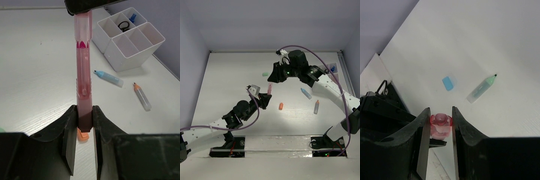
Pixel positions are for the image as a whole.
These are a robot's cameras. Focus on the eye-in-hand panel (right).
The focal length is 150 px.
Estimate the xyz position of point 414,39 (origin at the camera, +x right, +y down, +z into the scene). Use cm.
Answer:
(-13.6, -19.3, 56.5)

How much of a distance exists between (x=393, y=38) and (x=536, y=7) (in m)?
0.524

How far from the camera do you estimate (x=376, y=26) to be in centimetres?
58.8

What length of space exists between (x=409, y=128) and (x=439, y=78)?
40.2cm

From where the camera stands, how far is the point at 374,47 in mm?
651

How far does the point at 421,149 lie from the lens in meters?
0.090

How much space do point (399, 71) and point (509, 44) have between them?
16.10 inches

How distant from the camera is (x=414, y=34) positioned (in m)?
0.566

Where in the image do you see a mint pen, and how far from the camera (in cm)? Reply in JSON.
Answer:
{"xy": [482, 89], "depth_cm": 41.2}

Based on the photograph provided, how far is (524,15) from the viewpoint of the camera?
386 millimetres

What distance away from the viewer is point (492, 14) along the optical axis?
42.8 cm

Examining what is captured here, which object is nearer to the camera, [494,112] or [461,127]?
[461,127]

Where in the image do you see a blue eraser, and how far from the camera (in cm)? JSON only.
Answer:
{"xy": [447, 82], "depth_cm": 46.4}

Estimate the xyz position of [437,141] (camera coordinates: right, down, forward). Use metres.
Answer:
(-0.018, 0.077, 0.217)

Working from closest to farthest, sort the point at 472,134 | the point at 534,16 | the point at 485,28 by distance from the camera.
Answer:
the point at 472,134, the point at 534,16, the point at 485,28

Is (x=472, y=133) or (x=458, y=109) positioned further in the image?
(x=458, y=109)

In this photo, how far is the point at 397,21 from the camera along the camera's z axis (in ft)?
2.053

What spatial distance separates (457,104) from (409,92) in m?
0.202

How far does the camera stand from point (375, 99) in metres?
0.192
